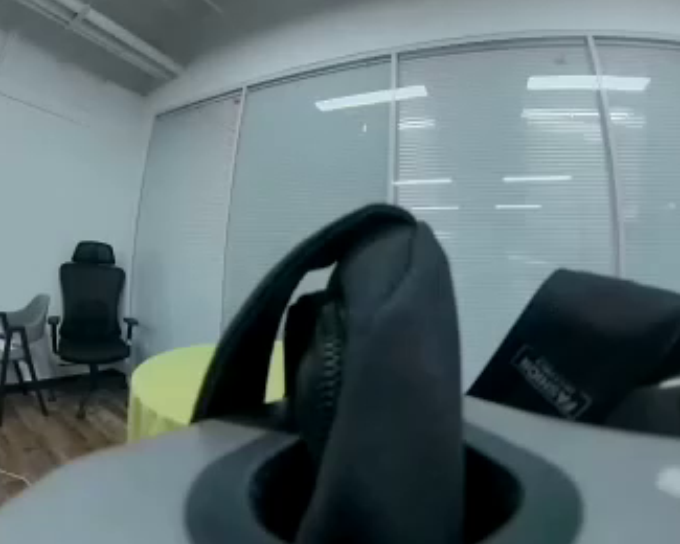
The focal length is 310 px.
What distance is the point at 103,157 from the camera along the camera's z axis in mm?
2310

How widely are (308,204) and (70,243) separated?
2066 mm

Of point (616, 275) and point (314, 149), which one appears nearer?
point (616, 275)

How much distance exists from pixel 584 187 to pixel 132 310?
328.0 centimetres

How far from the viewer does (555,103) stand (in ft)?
4.153

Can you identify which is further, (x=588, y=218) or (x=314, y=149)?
(x=314, y=149)

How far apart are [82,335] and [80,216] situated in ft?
3.166

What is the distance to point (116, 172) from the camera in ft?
7.952

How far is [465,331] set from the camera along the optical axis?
145.1 cm

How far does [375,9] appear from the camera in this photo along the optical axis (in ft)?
5.419

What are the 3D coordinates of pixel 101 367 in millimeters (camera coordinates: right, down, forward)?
(-2186, 926, 2545)

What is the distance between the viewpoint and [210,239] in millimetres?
2109

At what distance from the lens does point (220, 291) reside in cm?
205.1

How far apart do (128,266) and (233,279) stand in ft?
4.201

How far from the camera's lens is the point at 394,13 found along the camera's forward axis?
160.1 centimetres

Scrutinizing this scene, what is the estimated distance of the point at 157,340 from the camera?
7.614 feet

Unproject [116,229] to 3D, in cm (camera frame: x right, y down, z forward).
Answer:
(-198.4, -32.9, 248.0)

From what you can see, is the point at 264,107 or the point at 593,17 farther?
the point at 264,107

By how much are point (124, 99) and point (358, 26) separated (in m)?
2.280

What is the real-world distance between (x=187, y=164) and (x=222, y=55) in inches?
38.56

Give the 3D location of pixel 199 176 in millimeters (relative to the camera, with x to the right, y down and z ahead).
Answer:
(-1056, -689, 2192)
